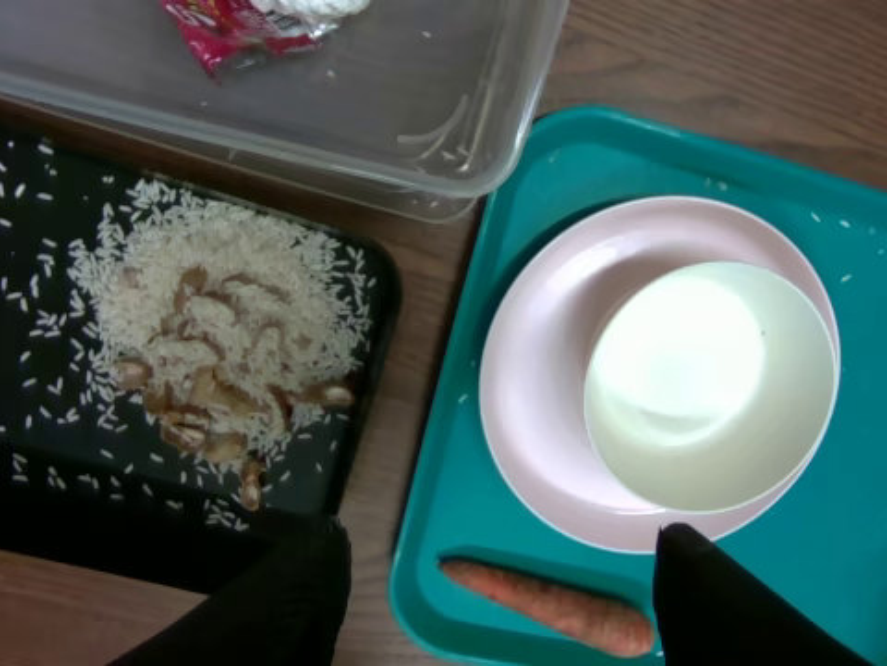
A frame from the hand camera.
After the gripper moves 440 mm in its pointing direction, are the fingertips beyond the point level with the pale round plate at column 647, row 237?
yes
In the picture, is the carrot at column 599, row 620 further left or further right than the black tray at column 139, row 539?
right
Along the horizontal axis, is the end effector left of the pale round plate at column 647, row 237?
yes
